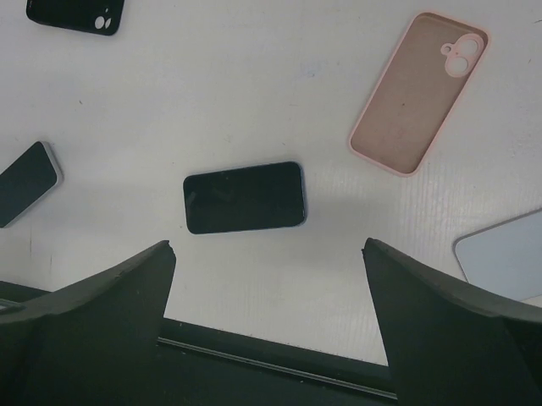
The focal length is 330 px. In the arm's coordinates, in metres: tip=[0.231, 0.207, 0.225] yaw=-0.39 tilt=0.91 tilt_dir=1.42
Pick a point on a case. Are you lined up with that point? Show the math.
Case: at (424, 78)
Spot straight below the gripper: (330, 221)
Gap right in the picture: about 0.093 m
Gap up in the picture: about 0.142 m
Picture right, in the arm's axes = (cos(yaw), sin(yaw)) = (cos(-0.39), sin(-0.39)) = (0.925, -0.380)
Picture up, in the arm's axes = (-sin(yaw), cos(yaw)) = (0.380, 0.925)
Move = gap right * picture right + gap up * picture up = 0.093 * (0.925, -0.380) + 0.142 * (0.380, 0.925) = (0.140, 0.096) m
New position = tip + move = (0.231, 0.207) + (0.140, 0.096) = (0.371, 0.303) m
Distance to move = sqrt(0.140^2 + 0.096^2) = 0.170 m
Lined up (within 0.02 m)? 0.170 >= 0.02, so no
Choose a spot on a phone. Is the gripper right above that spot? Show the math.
Phone: at (257, 198)
Spot straight below the gripper: (330, 221)
Gap right in the picture: about -0.080 m
Gap up in the picture: about 0.026 m
Picture right, in the arm's axes = (cos(yaw), sin(yaw)) = (cos(-0.39), sin(-0.39)) = (0.925, -0.380)
Picture up, in the arm's axes = (-sin(yaw), cos(yaw)) = (0.380, 0.925)
Move = gap right * picture right + gap up * picture up = -0.080 * (0.925, -0.380) + 0.026 * (0.380, 0.925) = (-0.064, 0.054) m
New position = tip + move = (0.231, 0.207) + (-0.064, 0.054) = (0.167, 0.261) m
Distance to move = sqrt((-0.064)^2 + 0.054^2) = 0.084 m
Lined up (within 0.02 m)? 0.084 >= 0.02, so no
